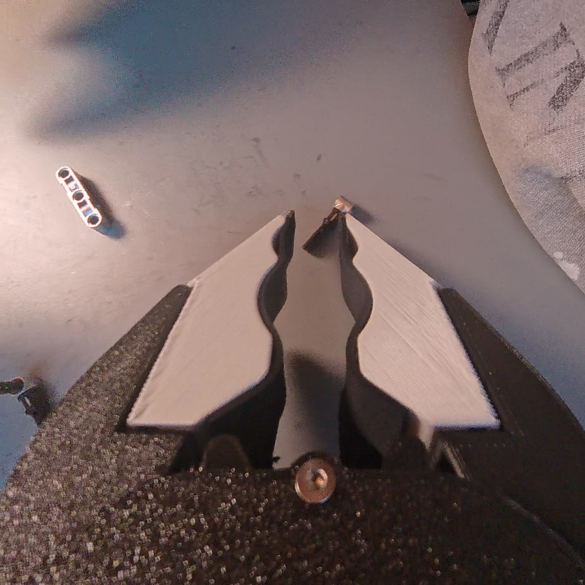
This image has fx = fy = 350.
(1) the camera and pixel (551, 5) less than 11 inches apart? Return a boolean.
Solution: true
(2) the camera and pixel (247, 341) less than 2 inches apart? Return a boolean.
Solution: false
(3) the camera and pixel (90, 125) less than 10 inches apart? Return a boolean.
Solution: true
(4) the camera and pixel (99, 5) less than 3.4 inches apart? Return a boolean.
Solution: false
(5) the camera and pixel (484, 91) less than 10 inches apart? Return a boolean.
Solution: true
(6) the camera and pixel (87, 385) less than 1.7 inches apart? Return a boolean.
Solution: false
